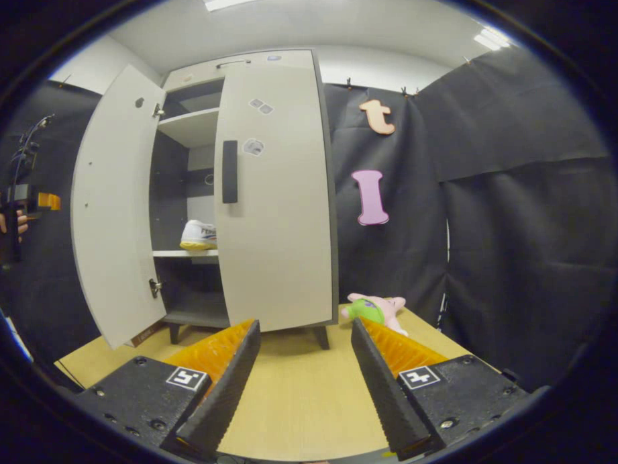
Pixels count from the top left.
distance the point at (251, 391) to the plush toy @ (373, 310) = 497 mm
lens-to-plush toy @ (373, 310) distance = 673 mm
viewer distance to the point at (125, 295) = 332 mm
the point at (277, 228) distance from viewpoint = 472 mm
nearer to lens (the point at (251, 391) / the point at (456, 182)) = the point at (251, 391)
measured depth of the point at (360, 298) = 741 mm
the point at (455, 307) distance from viewpoint = 955 mm
viewer distance to the point at (227, 86) = 408 mm
